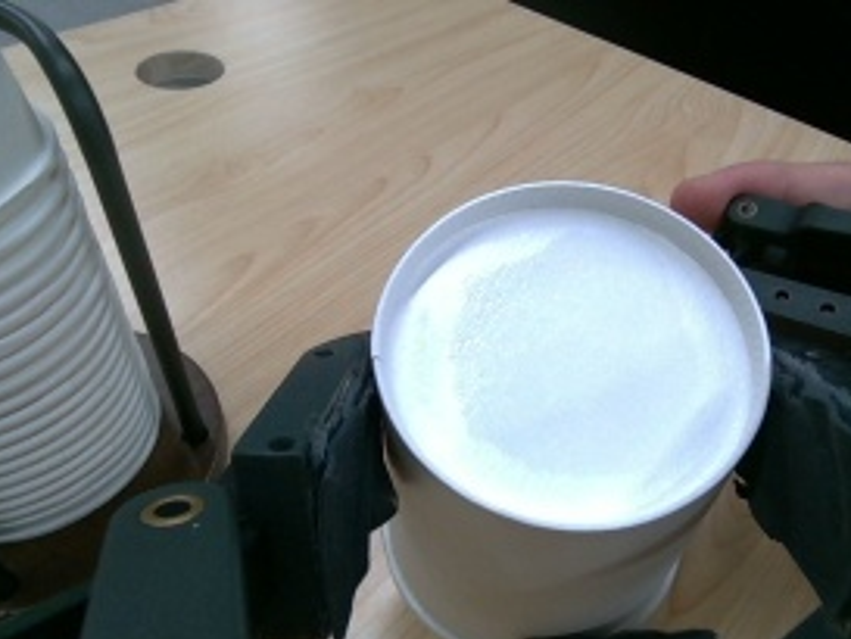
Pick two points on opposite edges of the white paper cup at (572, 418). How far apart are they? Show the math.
Physical size ≈ 5.1 cm
Edge pixels: (387, 431), (763, 405)
Size in pixels = sqrt((763 - 387)^2 + (431 - 405)^2) = 377 px
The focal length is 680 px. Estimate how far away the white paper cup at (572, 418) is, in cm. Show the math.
Depth = focal length * physical size / size in pixels = 680 * 5.1 / 377 = 9.2 cm
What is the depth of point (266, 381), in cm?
25.0
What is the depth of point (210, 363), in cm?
25.2
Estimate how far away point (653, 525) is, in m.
0.09
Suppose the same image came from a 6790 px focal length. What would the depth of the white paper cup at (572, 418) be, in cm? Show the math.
Depth = focal length * physical size / size in pixels = 6790 * 5.1 / 377 = 91.9 cm
